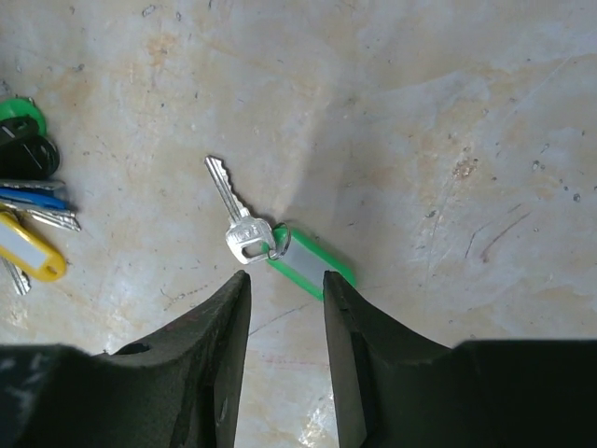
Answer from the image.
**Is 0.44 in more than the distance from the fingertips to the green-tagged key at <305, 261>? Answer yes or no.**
No

